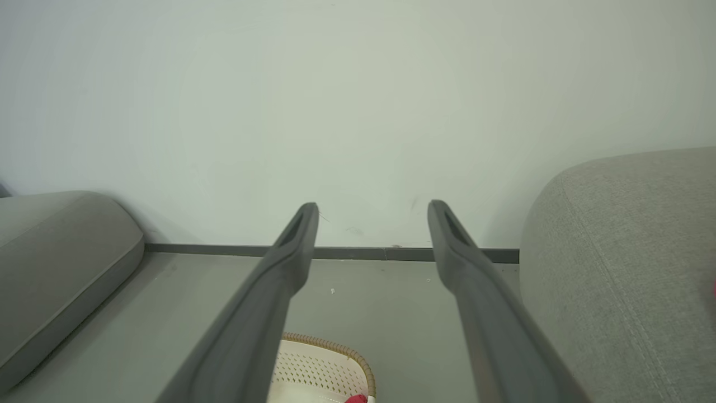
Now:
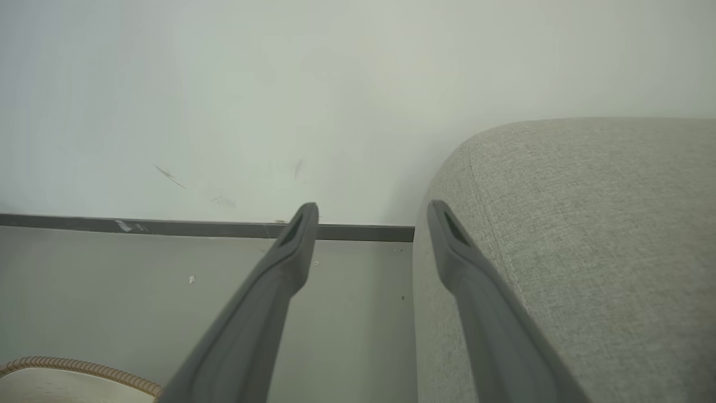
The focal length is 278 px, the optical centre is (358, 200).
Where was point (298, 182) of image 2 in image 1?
[414, 213]
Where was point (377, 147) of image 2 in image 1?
[481, 183]
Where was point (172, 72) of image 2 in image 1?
[336, 143]
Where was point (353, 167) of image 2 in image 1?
[460, 199]
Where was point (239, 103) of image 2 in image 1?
[378, 159]
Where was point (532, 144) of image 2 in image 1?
[609, 175]
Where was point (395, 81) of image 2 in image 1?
[495, 136]
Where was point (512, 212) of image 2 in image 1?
[597, 218]
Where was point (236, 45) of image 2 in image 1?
[381, 124]
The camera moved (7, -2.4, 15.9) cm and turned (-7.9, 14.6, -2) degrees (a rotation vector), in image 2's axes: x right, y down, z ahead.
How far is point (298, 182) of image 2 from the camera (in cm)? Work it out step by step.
In image 1: (414, 213)
Lens distortion: small
Without the rotation = (414, 213) rotated by (7.9, -14.6, 2) degrees = (343, 175)
Parallax in x = 343 - 298 = 45 px
Pixels from centre = 343 - 358 = -15 px
Depth = (focal length * move right - pixels from centre * move ahead) / parallax = (278 * 7 - (-15) * 15.9) / 45 = (1946 - (-238.5)) / 45 = 2184.5 / 45 = 48.5 cm
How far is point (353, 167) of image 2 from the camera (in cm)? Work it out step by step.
In image 1: (460, 199)
Lens distortion: small
Without the rotation = (460, 199) rotated by (7.9, -14.6, 2) degrees = (386, 164)
Parallax in x = 386 - 353 = 33 px
Pixels from centre = 386 - 358 = 28 px
Depth = (focal length * move right - pixels from centre * move ahead) / parallax = (278 * 7 - 28 * 15.9) / 33 = (1946 - 445.2) / 33 = 1500.8 / 33 = 45.5 cm
